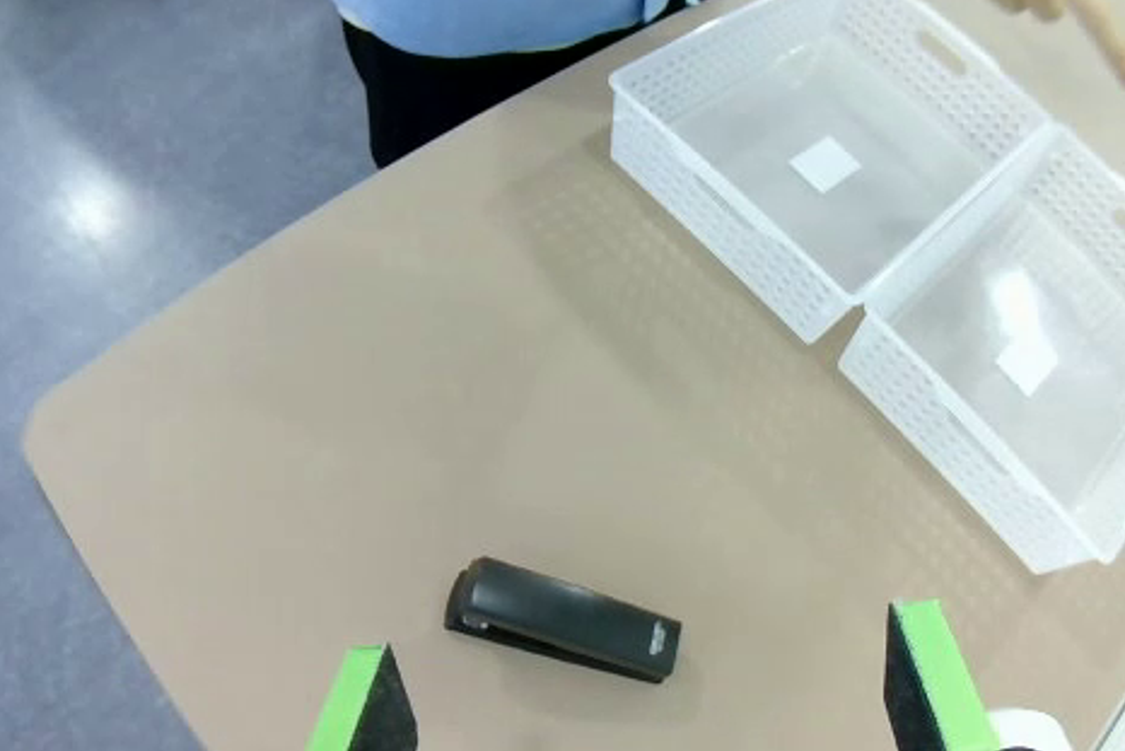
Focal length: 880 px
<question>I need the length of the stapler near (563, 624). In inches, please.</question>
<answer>4.6 in</answer>
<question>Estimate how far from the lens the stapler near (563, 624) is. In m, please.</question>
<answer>0.412 m</answer>
